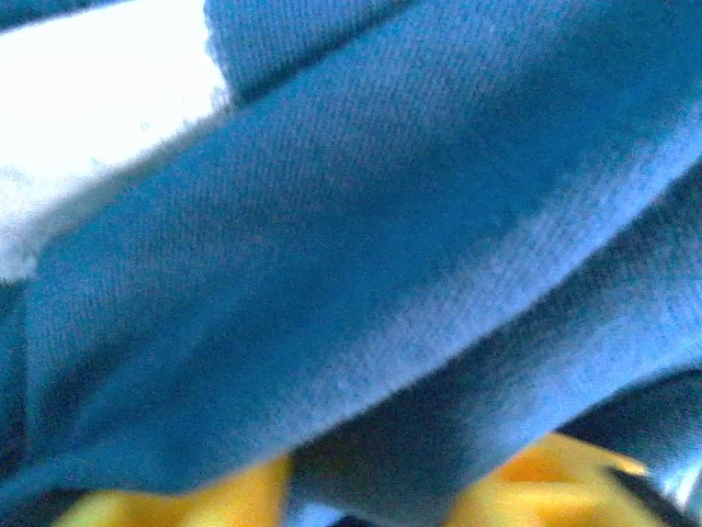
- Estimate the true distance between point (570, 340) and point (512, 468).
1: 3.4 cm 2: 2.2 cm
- 2: 2.2 cm
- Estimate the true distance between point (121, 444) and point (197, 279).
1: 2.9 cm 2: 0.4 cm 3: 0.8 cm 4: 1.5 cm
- 1: 2.9 cm
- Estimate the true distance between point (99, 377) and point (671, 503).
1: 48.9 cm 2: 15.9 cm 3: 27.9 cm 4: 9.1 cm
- 4: 9.1 cm
